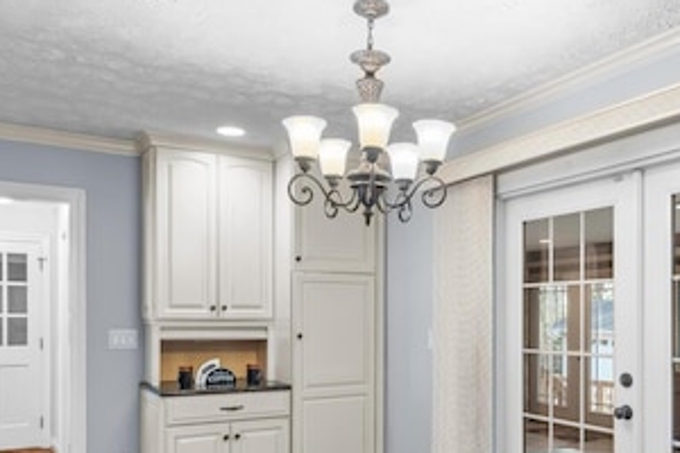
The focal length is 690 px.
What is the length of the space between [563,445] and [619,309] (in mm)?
758

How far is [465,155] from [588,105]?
2.63 ft

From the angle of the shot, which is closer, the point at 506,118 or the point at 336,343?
the point at 506,118

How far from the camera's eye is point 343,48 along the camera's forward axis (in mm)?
2864

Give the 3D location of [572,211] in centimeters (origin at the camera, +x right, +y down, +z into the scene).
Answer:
(111, -6, 322)

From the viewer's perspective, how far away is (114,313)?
4.35m

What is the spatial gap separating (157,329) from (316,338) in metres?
0.96

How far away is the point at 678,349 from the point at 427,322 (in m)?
1.76

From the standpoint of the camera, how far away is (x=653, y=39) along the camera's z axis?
265cm

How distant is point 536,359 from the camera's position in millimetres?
3371

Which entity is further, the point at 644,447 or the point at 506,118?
the point at 506,118

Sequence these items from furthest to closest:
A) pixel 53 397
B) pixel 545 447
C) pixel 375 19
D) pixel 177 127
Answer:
pixel 53 397 → pixel 177 127 → pixel 545 447 → pixel 375 19

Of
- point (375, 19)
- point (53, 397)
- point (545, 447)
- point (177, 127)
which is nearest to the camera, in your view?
point (375, 19)

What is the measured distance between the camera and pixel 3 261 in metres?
6.66

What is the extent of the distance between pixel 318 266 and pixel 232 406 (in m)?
1.01

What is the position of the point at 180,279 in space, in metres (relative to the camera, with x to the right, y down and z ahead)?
(-0.94, 0.34, 4.18)

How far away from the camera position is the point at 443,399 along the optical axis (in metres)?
3.70

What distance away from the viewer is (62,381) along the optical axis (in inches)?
224

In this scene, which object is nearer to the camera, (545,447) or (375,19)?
(375,19)

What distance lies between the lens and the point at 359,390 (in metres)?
4.38

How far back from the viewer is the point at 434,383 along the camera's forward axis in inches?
152

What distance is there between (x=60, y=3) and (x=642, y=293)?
2.49 meters

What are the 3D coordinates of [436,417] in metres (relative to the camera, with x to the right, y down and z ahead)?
(0.55, 1.09, 3.75)
